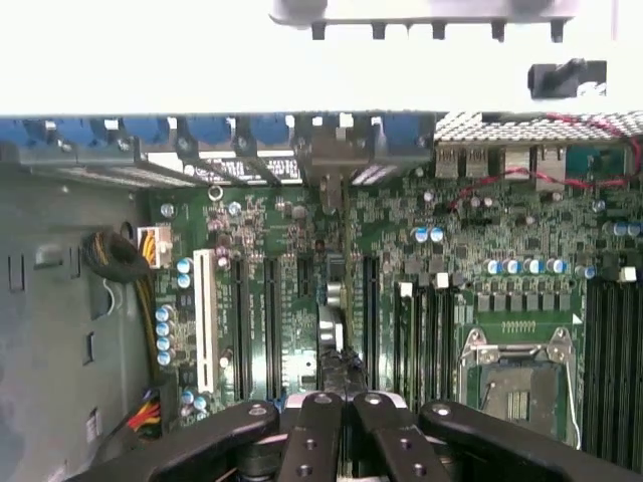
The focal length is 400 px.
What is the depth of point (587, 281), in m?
0.25
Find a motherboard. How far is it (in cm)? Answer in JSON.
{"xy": [460, 275], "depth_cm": 23.1}
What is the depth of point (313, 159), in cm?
13.7
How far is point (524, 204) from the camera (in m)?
0.25
